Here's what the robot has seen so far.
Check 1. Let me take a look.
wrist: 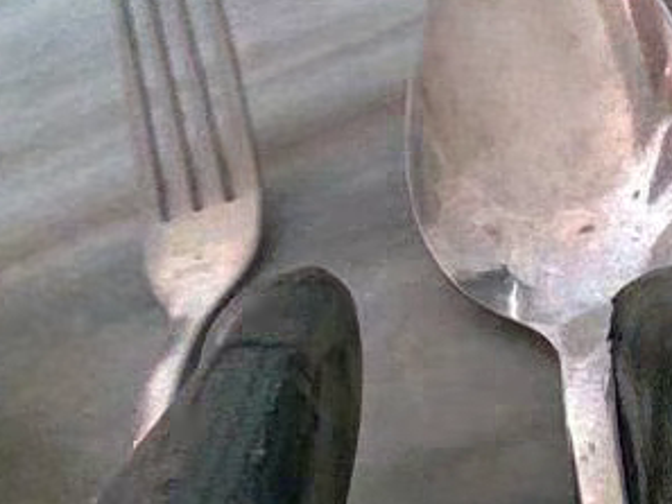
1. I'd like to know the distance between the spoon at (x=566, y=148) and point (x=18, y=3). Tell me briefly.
Around 163 millimeters.
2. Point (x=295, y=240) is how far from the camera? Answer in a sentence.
I'd estimate 130 millimeters.
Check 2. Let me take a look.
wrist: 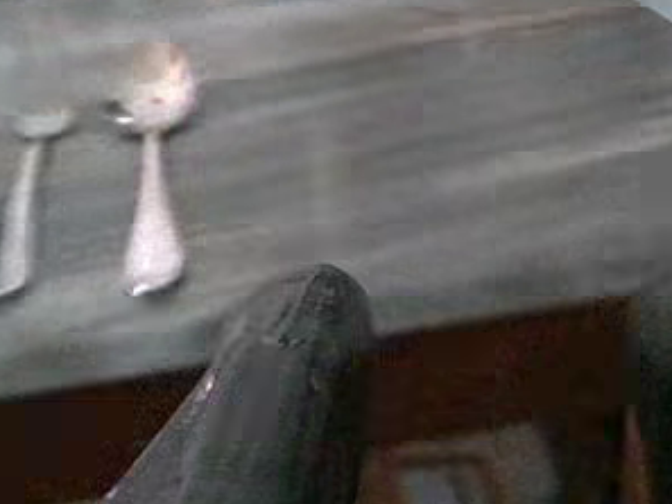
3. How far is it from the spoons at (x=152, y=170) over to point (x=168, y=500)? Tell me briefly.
Somewhere around 309 millimeters.
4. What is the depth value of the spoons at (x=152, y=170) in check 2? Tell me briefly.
363 millimeters, roughly.
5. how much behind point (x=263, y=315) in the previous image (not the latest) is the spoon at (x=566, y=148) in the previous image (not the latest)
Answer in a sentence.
My estimate is 30 millimeters.
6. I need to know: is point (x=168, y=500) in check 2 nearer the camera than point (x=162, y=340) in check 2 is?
yes
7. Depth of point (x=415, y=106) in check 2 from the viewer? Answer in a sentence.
The camera is 398 millimeters from point (x=415, y=106) in check 2.
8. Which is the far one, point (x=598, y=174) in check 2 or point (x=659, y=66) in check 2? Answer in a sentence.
That's point (x=659, y=66) in check 2.
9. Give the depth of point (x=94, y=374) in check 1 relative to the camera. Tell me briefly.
Depth: 134 millimeters.
